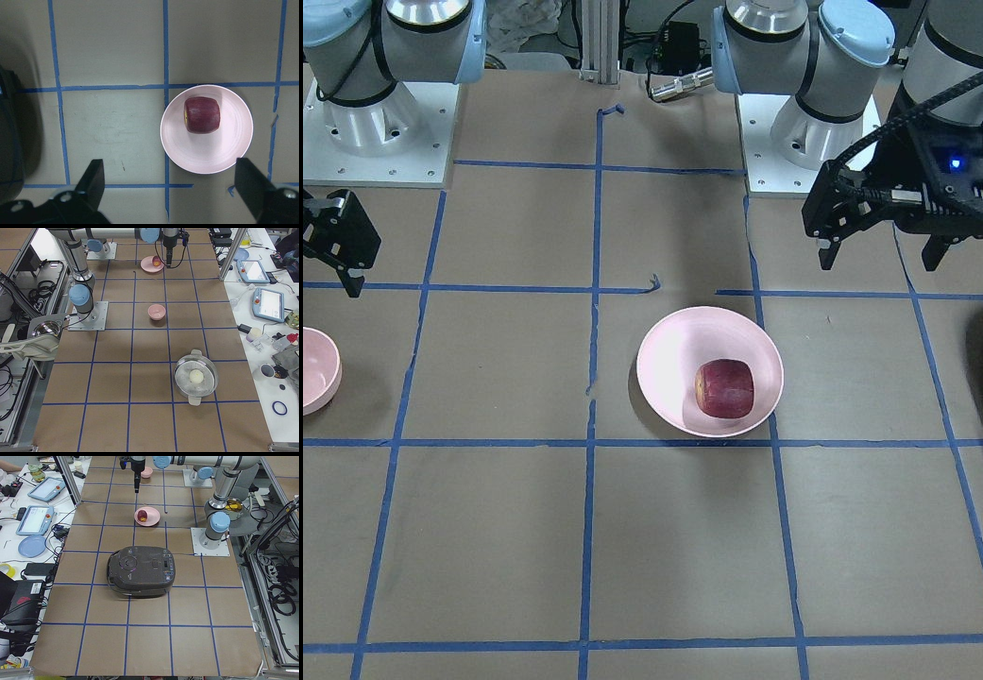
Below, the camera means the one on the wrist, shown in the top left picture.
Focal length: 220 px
> Would you say the dark red apple at pixel (202,114) is left or right of the gripper?
A) left B) right
B) right
> How far does the wide pale pink plate at pixel (210,154) sit to either side of the jaws?
A) left: 113 millimetres B) right: 113 millimetres
B) right: 113 millimetres
> Along the gripper's forward direction, how far do the fingertips have left to the dark red apple at pixel (202,114)?
A) 911 millimetres B) 253 millimetres C) 133 millimetres D) 480 millimetres
B) 253 millimetres
